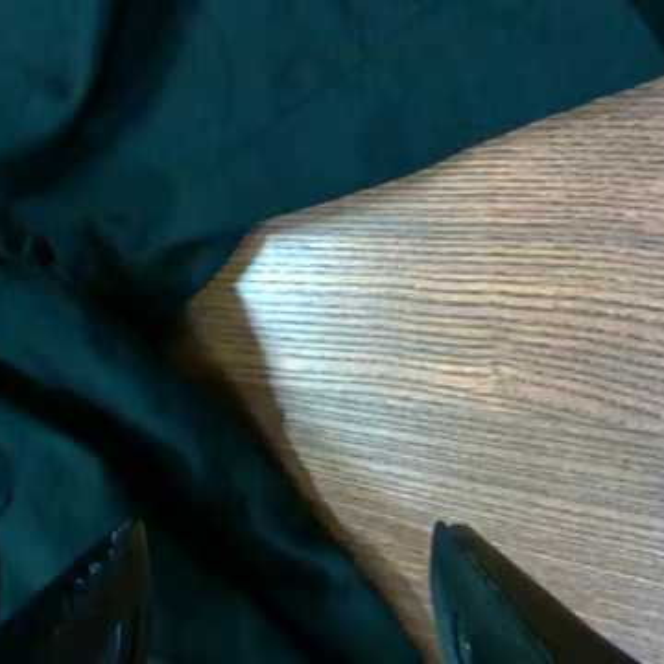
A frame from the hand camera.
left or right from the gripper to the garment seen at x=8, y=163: Left.
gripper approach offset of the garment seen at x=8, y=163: 162 millimeters.
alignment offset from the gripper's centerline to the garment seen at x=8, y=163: Left: 115 millimeters and up: 34 millimeters.
